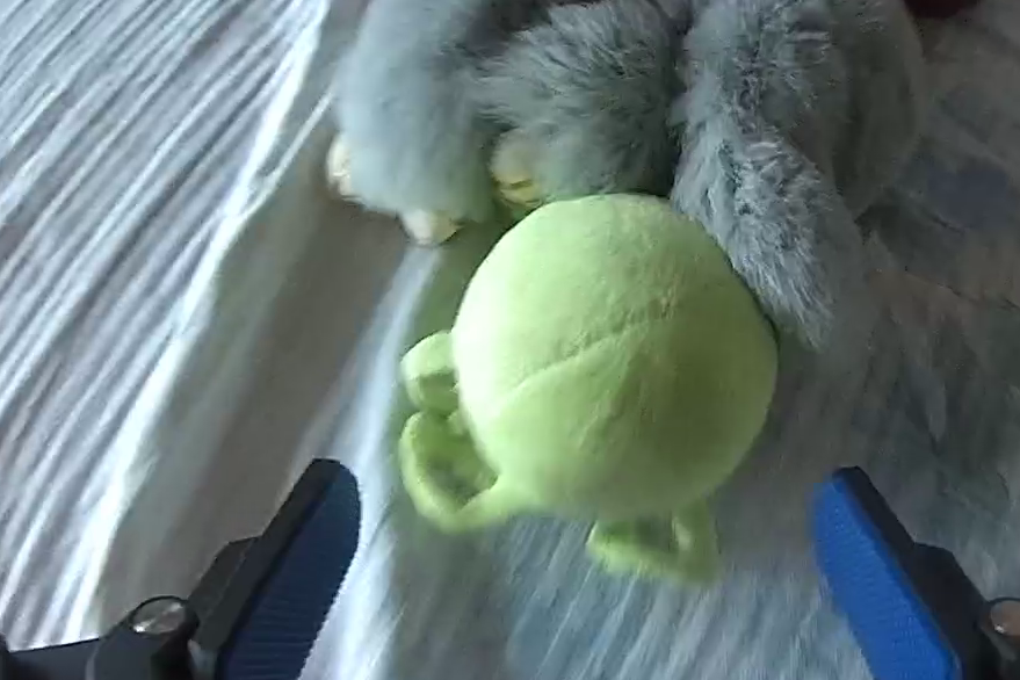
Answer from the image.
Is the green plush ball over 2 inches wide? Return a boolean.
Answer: true
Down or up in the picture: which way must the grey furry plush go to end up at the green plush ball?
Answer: down
